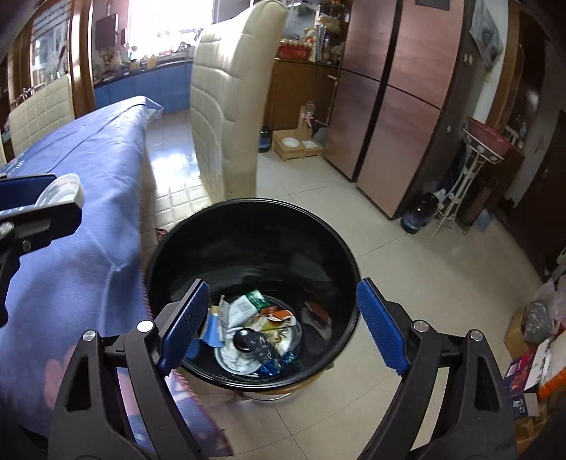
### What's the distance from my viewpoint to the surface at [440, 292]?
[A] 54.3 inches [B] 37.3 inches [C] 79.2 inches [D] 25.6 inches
[B] 37.3 inches

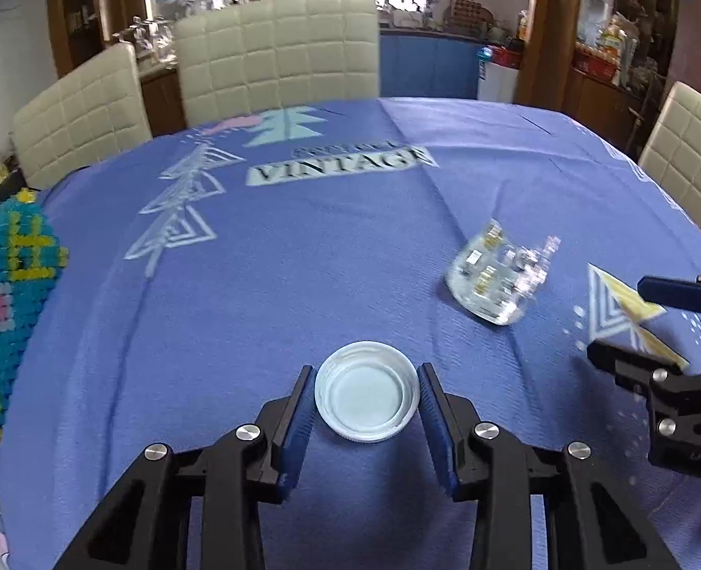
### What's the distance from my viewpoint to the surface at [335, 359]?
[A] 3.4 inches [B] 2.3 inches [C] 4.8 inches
[C] 4.8 inches

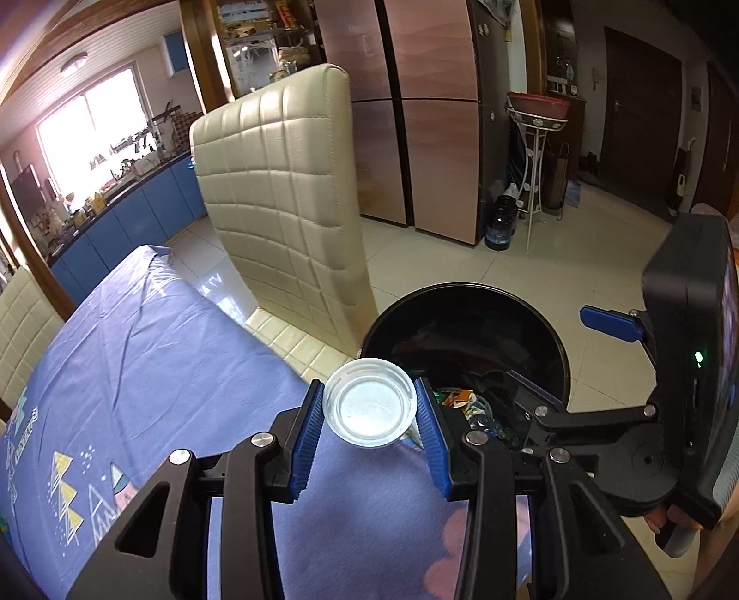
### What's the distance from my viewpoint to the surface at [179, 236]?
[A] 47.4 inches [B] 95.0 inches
[B] 95.0 inches

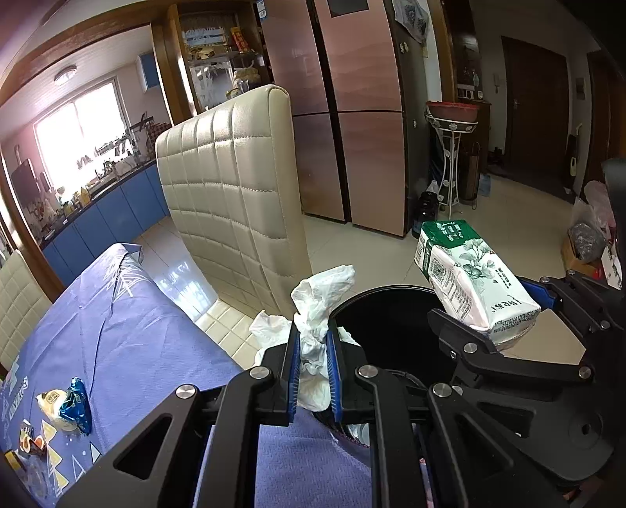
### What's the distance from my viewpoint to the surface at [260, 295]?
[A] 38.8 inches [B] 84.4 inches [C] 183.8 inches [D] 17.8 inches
[D] 17.8 inches

